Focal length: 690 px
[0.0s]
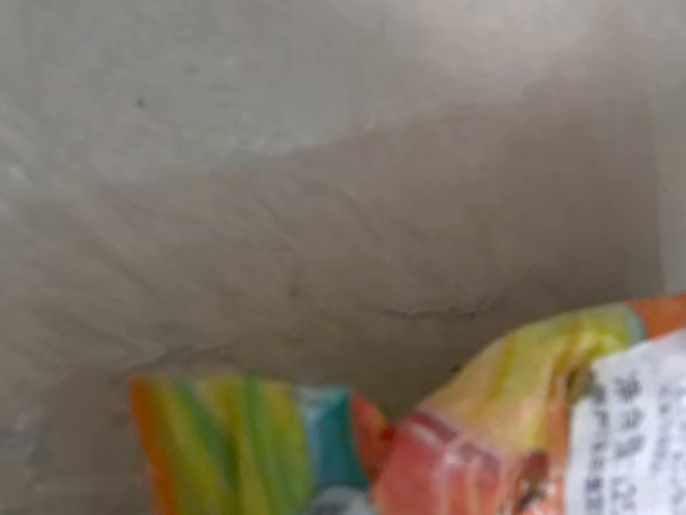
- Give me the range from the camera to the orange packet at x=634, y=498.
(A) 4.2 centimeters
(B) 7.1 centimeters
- B
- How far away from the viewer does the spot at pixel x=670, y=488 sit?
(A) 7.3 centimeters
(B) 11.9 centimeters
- A
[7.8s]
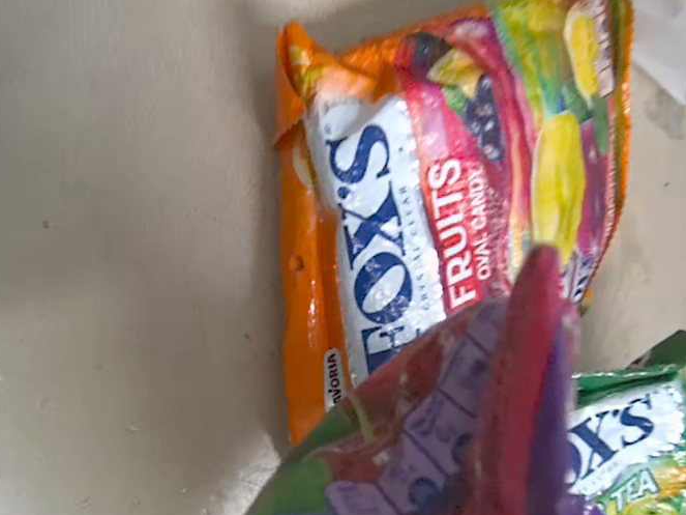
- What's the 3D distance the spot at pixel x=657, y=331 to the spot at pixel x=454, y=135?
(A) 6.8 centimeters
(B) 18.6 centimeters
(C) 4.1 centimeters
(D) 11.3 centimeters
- B
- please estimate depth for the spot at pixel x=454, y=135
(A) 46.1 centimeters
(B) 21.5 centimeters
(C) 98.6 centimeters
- B
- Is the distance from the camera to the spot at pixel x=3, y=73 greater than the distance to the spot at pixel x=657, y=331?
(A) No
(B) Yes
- A
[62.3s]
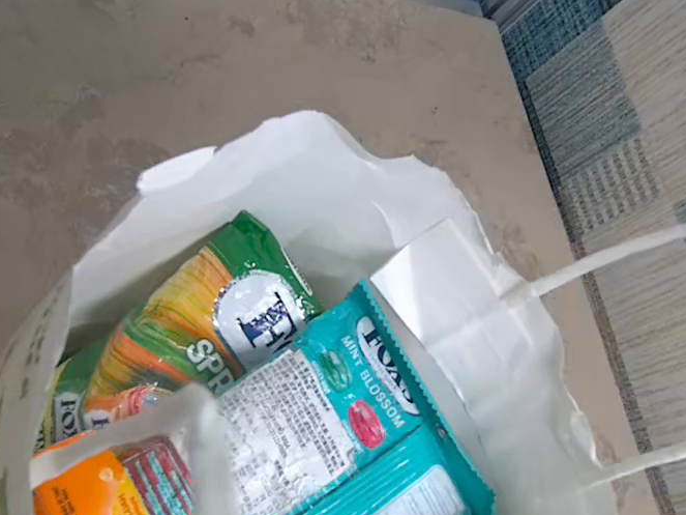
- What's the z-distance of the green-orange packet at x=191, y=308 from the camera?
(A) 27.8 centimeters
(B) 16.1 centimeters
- A
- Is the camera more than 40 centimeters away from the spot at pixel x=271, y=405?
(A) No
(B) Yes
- A
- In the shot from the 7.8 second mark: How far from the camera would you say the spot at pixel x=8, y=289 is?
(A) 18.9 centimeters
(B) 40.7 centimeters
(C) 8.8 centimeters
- A
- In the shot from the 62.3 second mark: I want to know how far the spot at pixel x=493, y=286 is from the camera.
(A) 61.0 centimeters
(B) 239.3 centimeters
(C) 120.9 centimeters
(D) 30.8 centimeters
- D
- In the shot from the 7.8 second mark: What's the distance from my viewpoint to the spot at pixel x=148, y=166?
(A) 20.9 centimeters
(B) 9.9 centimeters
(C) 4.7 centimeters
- A
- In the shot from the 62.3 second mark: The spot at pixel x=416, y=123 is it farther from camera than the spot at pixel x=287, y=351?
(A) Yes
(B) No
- A
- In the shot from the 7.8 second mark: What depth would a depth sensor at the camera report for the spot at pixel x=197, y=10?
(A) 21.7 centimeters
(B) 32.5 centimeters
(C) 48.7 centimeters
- A
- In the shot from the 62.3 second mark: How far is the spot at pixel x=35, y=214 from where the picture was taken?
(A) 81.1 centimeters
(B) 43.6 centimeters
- B
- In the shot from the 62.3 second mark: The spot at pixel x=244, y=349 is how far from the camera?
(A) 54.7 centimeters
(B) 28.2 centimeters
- B
